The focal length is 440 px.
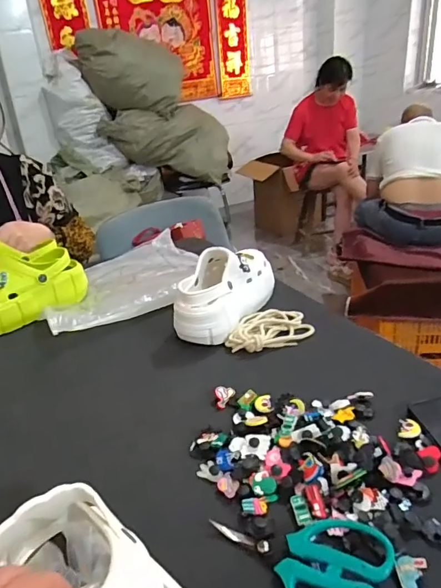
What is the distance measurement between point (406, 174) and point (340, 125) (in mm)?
874

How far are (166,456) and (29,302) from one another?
45.1 cm

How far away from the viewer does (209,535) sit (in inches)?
15.73

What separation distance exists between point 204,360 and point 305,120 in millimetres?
2376

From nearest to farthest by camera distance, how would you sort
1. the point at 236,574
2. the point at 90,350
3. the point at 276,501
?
the point at 236,574, the point at 276,501, the point at 90,350

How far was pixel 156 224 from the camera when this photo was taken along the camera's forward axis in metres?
1.603

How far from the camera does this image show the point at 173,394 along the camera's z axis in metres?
0.589

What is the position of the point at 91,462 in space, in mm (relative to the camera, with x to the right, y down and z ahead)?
(-144, 189, 492)

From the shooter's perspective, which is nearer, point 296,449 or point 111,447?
point 296,449

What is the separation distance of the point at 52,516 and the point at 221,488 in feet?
0.537

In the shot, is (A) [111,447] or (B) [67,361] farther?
(B) [67,361]

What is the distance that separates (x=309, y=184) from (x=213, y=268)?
2.169 metres

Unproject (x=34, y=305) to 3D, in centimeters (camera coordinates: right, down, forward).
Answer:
(-34.2, 2.2, 80.7)

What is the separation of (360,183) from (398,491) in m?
2.438

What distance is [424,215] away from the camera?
1852mm

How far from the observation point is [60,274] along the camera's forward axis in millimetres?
832

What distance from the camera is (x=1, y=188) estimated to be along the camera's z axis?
1097 mm

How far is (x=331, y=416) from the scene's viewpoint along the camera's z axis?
0.514 m

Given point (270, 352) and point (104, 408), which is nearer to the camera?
point (104, 408)

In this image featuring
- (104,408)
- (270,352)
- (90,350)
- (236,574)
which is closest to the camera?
(236,574)

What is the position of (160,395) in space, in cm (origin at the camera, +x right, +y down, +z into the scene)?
(-8.1, 13.7, 59.2)

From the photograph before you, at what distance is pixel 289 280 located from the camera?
266.2 centimetres

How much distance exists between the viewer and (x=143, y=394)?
59.7cm
